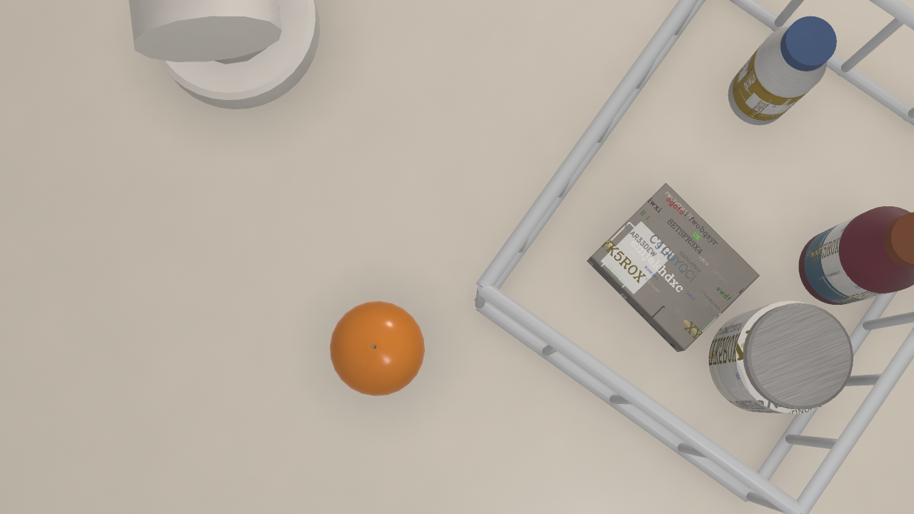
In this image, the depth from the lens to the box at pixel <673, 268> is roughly 83.9 centimetres.
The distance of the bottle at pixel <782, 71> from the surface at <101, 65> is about 46.1 centimetres.
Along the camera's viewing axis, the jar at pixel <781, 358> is 75.1 centimetres out.
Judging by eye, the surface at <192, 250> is 87.3 centimetres from the camera.
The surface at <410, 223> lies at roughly 87.4 centimetres from the camera.
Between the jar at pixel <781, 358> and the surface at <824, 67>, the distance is 18.2 centimetres.
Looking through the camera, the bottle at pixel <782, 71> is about 77.3 centimetres away.
